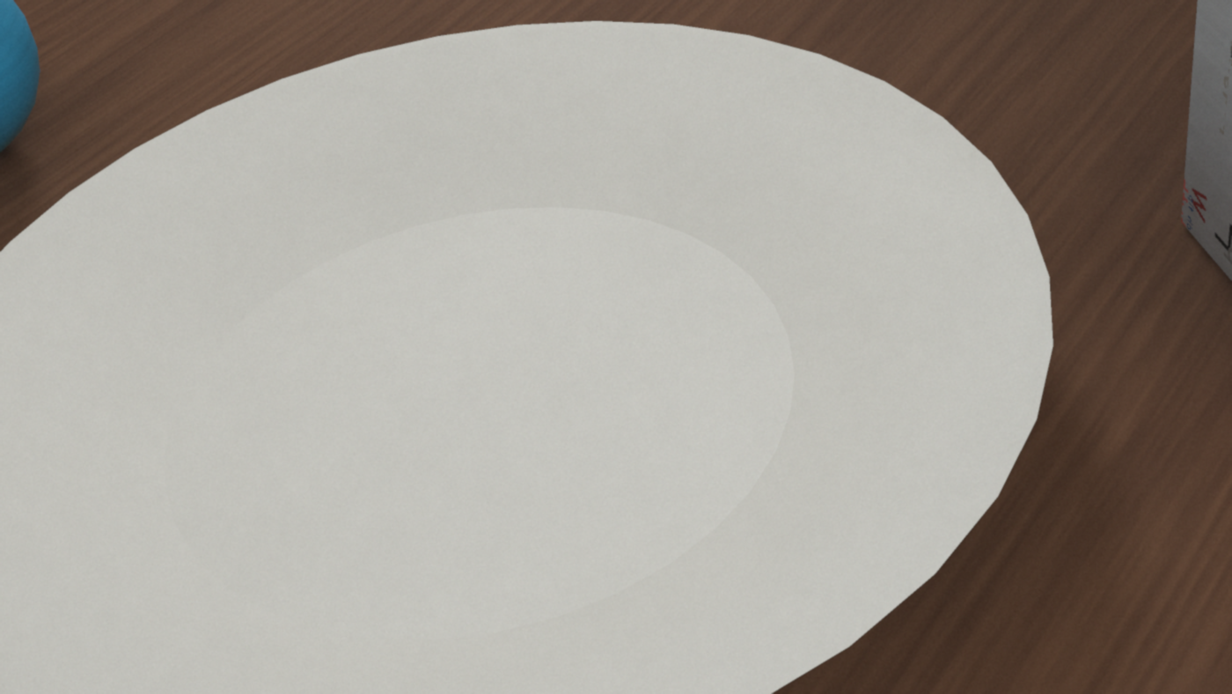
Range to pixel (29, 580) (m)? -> 0.258
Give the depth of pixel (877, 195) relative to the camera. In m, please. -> 0.300
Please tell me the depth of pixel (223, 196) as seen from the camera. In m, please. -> 0.330
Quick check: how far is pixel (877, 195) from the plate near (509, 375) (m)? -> 0.069
